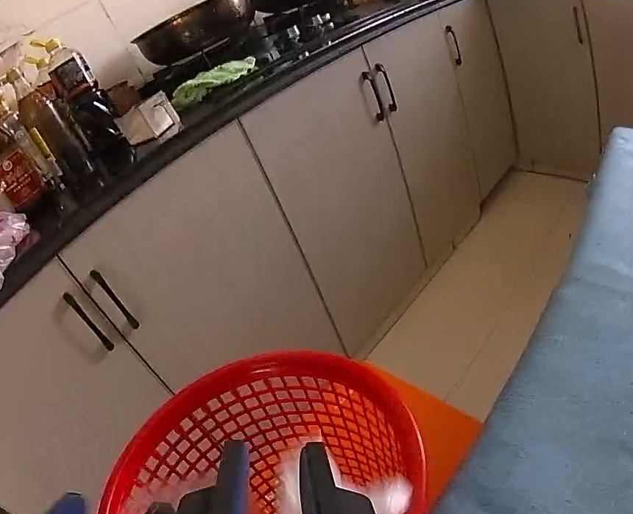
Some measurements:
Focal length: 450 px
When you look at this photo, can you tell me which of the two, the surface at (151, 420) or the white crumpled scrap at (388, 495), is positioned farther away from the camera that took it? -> surface at (151, 420)
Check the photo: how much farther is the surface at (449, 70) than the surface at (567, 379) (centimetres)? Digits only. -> 100.9
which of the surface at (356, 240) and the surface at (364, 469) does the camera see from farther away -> surface at (356, 240)
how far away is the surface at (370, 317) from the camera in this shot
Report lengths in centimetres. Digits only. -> 118.0
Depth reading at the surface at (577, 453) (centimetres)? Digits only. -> 17.9
